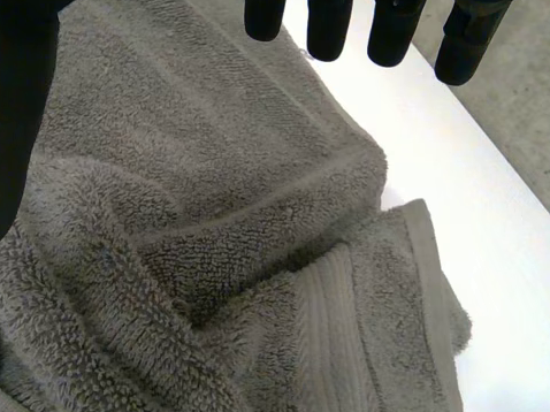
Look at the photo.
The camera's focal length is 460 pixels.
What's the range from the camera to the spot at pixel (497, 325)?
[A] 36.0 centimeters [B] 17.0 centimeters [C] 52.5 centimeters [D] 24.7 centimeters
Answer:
A
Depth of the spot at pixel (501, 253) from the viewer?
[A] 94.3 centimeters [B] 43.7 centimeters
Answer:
B
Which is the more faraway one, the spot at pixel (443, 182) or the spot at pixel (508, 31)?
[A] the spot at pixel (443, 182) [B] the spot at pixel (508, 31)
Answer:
B
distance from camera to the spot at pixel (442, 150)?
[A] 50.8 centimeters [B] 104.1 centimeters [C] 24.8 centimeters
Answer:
A
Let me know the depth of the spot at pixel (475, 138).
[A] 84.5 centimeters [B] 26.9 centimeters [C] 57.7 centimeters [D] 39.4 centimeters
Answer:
C
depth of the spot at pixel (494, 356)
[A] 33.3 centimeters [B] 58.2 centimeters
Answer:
A
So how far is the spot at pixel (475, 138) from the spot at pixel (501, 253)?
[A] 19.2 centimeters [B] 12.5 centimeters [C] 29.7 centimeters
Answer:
A
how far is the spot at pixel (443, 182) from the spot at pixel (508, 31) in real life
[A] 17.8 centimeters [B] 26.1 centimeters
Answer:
B
